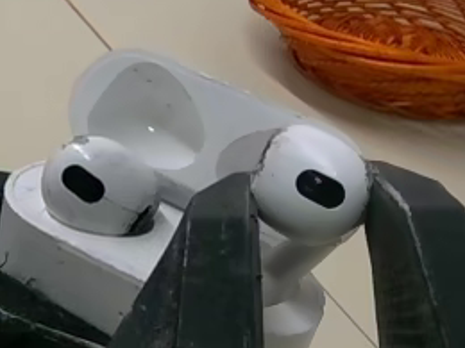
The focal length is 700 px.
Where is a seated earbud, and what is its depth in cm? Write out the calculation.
Pixel: (99, 182)
Opposite edges: (42, 185), (158, 185)
Apparent span = 158 - 42 = 116 px
True span ~ 1.9 cm
Depth = focal length * true span / apparent span = 700 * 1.9 / 116 = 11.5 cm
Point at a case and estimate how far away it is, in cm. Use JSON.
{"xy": [76, 265], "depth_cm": 11.1}
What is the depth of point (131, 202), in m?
0.117
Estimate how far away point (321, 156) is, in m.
0.097
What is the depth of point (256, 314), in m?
0.067
